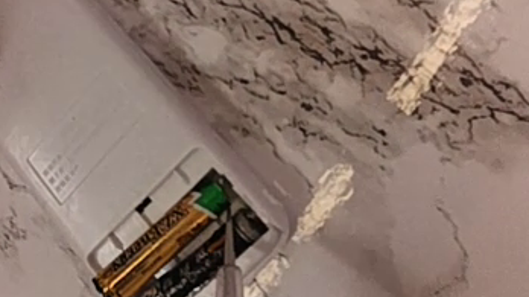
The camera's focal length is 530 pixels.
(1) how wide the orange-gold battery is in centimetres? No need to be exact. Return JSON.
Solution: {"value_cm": 1}
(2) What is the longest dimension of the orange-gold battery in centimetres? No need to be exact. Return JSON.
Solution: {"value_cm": 4}
